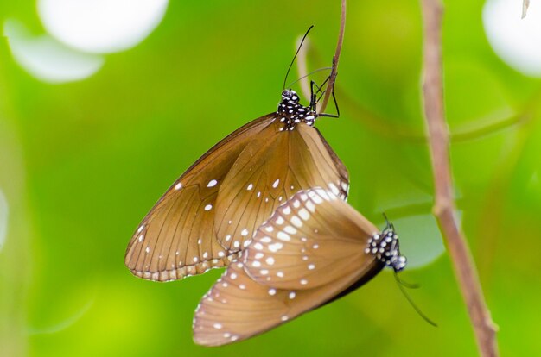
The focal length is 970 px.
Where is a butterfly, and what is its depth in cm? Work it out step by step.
Location: (234, 192)
Edge pixels: (132, 272), (327, 115)
Apparent size = √((327 − 132)² + (272 − 115)²) = 250 px
Actual size ≈ 5.2 cm
Depth = focal length × actual size ÷ apparent size = 970 × 5.2 ÷ 250 = 20.2 cm
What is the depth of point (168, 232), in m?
0.20
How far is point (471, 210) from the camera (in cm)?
28.7
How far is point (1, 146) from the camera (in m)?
0.26
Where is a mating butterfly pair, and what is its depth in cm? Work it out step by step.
Location: (265, 222)
Edge pixels: (141, 276), (346, 191)
Apparent size = √((346 − 141)² + (276 − 191)²) = 222 px
Actual size ≈ 4.4 cm
Depth = focal length × actual size ÷ apparent size = 970 × 4.4 ÷ 222 = 19.2 cm
